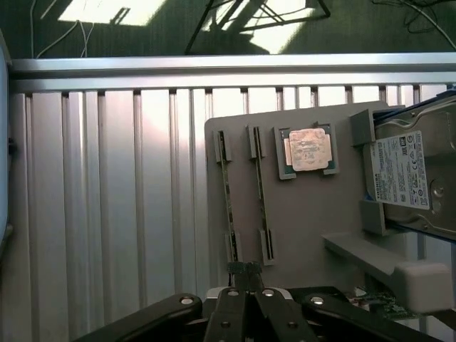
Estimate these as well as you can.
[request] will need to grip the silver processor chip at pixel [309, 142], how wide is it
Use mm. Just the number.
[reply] 42
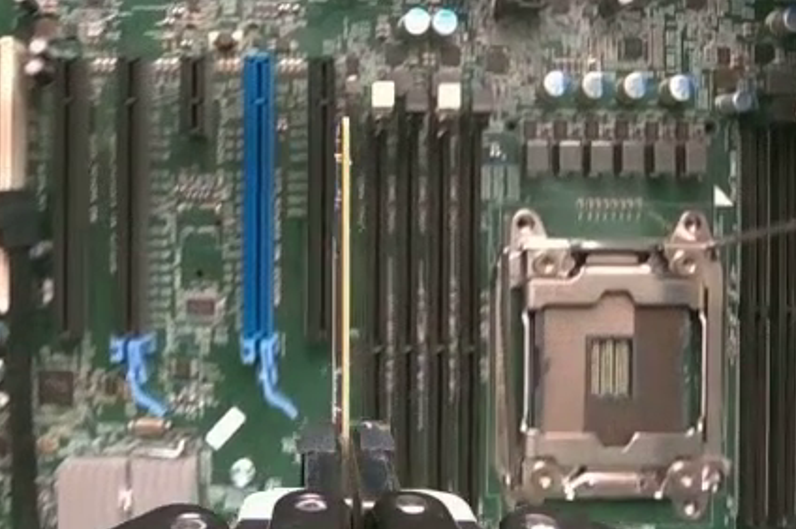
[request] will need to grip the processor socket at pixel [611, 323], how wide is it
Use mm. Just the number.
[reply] 76
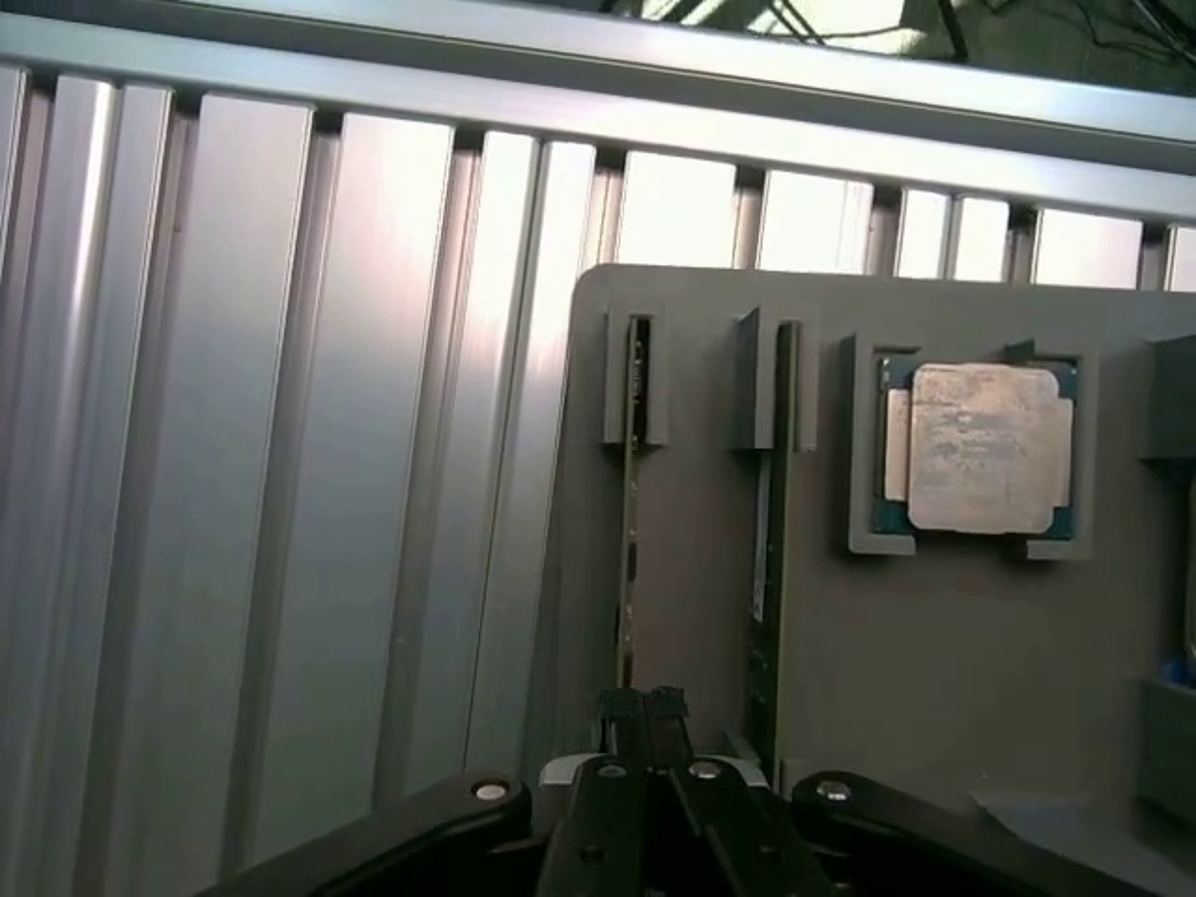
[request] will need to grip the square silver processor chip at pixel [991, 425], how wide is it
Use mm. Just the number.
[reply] 43
